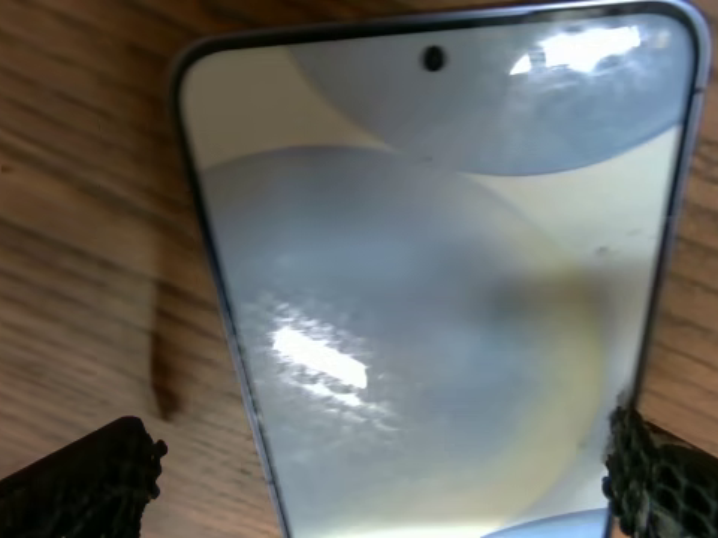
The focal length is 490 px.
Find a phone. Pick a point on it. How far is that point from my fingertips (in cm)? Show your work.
Where the fingertips would meet: pixel (381, 442), depth ≈ 9.5 cm
Phone: pixel (439, 156), depth ≈ 7.5 cm
Forward = object depth − fingertip depth = 7.5 − 9.5 = -2.0 cm
Right of the fingertips ≈ 0.9 cm
Down from the fingertips ≈ -5.1 cm
Total distance = √(forward² + right² + down²) = √((-2.0)² + 0.9² + (-5.1)²) = 5.6 cm
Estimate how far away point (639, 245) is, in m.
0.084
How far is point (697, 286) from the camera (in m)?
0.093
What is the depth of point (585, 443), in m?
0.102
